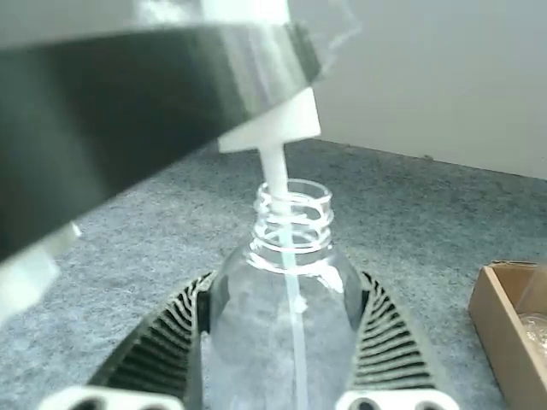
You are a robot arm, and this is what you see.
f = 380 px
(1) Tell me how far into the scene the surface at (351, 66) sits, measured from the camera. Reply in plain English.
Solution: Along the camera's viewing axis, the surface at (351, 66) is 421mm out.
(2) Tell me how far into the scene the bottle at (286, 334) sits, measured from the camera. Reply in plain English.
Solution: Along the camera's viewing axis, the bottle at (286, 334) is 98mm out.
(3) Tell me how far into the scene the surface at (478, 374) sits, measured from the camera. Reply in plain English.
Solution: Along the camera's viewing axis, the surface at (478, 374) is 227mm out.
